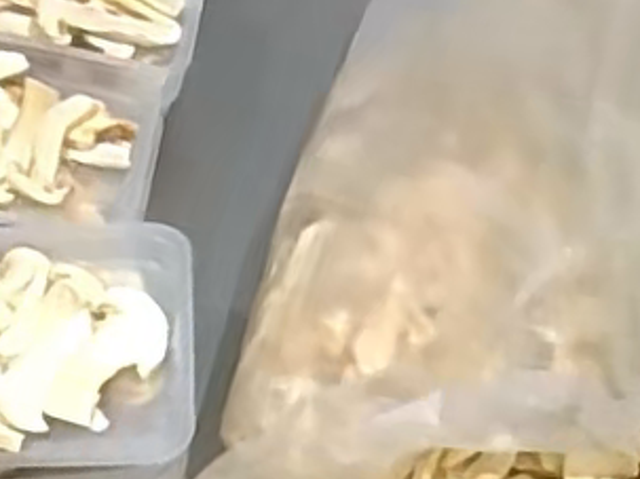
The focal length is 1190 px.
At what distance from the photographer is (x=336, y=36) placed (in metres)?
0.824

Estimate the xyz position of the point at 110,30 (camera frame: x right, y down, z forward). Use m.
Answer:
(-0.129, -0.129, 0.723)

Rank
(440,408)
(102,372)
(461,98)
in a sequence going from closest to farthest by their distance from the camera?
(440,408) < (102,372) < (461,98)

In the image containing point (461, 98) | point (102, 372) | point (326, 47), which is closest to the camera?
point (102, 372)

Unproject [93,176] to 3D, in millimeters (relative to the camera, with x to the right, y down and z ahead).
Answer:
(-129, -36, 670)

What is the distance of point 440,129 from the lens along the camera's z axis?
0.651 m

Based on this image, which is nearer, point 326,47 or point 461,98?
point 461,98

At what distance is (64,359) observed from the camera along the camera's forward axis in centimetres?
54.2

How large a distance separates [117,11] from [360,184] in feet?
0.694

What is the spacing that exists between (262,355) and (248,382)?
1.6 centimetres

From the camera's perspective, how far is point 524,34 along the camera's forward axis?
67.9 cm

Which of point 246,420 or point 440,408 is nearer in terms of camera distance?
point 440,408

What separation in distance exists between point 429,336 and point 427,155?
0.343 feet

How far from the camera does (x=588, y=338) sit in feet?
1.748

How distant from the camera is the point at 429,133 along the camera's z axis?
65.4cm

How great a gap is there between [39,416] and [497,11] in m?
0.362

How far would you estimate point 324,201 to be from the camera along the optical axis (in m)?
0.635

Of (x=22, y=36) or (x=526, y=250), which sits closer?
(x=526, y=250)

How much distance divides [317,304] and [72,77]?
23.6cm

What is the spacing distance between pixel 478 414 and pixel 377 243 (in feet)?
0.437

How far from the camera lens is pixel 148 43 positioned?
72.8 centimetres

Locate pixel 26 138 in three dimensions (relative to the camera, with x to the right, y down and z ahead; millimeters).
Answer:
(-168, -58, 667)

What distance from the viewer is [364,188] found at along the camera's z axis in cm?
62.3
